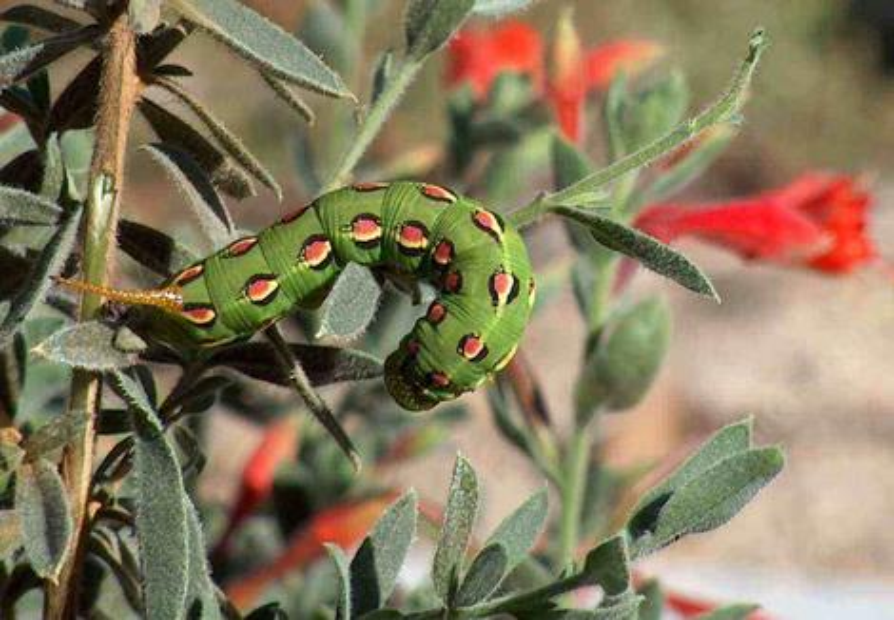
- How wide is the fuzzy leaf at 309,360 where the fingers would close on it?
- Approximately 0.4 cm
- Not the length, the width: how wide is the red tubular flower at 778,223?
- Approximately 1.1 cm
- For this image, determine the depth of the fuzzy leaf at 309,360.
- Approximately 28.4 cm
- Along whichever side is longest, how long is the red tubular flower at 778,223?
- Approximately 3.4 cm
